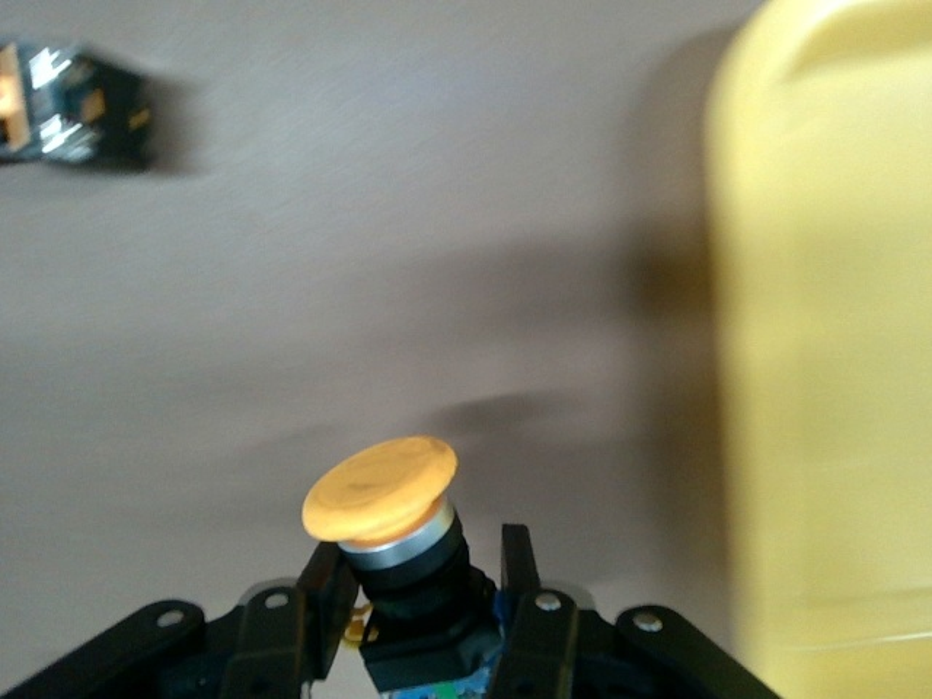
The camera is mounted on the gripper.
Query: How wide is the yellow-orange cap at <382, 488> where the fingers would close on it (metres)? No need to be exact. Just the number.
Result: 0.04
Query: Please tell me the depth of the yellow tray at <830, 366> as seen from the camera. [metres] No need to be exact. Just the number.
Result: 0.20
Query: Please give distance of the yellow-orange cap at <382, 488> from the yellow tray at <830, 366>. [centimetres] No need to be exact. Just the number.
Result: 16
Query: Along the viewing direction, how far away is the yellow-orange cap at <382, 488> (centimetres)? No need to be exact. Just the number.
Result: 14
